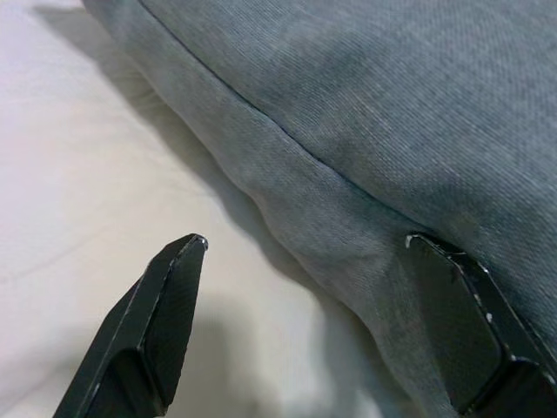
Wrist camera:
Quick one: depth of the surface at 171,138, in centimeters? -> About 20.3 centimeters
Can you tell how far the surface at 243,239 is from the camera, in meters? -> About 0.178 meters
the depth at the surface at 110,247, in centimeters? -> About 15.9 centimeters
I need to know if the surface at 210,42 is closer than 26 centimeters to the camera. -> Yes
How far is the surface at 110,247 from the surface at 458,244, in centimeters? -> About 14.1 centimeters
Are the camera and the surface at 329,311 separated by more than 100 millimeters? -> Yes
